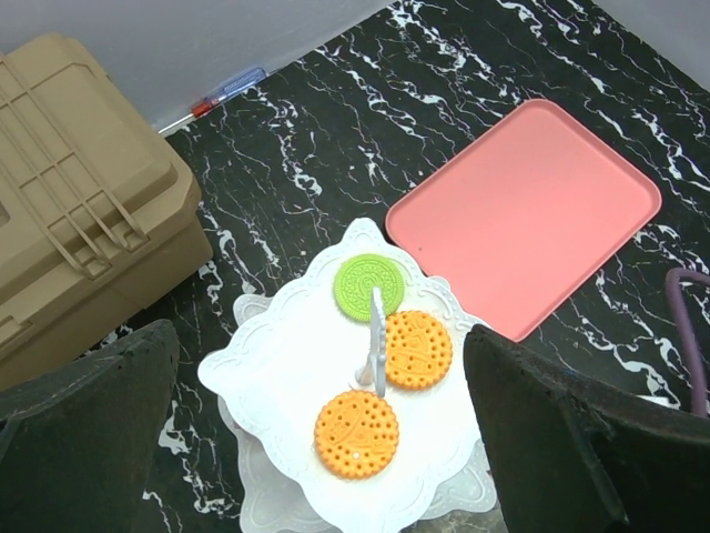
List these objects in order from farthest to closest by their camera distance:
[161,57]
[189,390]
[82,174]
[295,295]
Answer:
1. [161,57]
2. [189,390]
3. [82,174]
4. [295,295]

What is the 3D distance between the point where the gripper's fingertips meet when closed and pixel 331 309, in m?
0.154

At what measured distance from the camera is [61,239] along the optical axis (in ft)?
1.186

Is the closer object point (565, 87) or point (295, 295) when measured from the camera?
point (295, 295)

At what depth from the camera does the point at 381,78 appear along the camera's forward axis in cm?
69.3

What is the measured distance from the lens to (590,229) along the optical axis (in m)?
0.614

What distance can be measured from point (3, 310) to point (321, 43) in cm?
55.6

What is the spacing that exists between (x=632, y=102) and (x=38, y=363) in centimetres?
81.4

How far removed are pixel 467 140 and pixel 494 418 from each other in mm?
586

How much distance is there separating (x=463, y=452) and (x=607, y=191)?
1.614 feet

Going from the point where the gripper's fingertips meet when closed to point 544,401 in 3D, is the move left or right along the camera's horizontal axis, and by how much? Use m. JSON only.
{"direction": "right", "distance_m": 0.049}

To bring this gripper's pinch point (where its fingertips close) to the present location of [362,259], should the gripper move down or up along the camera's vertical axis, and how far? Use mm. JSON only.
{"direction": "up", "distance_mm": 24}

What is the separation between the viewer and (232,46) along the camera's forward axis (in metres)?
0.639

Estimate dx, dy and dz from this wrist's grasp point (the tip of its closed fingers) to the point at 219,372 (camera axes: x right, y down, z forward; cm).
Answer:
(-6.9, 4.3, 12.9)

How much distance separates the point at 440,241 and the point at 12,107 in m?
0.464

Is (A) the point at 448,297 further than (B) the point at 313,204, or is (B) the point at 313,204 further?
(B) the point at 313,204

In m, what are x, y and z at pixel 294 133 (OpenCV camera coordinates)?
(-0.084, -0.182, 0.656)

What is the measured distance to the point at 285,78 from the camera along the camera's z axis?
68.8 cm

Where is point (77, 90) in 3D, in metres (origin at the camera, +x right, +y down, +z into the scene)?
(-0.246, -0.156, 0.409)

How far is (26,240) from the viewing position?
0.354m

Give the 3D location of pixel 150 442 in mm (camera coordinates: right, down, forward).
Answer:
(-54, 46, 122)

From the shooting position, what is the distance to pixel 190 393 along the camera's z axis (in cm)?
52.8

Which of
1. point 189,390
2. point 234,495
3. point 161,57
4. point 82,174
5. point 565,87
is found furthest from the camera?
point 565,87

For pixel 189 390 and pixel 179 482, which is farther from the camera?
pixel 189 390

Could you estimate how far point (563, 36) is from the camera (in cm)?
73.0

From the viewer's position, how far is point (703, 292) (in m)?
0.593

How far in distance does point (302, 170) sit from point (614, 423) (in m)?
0.591
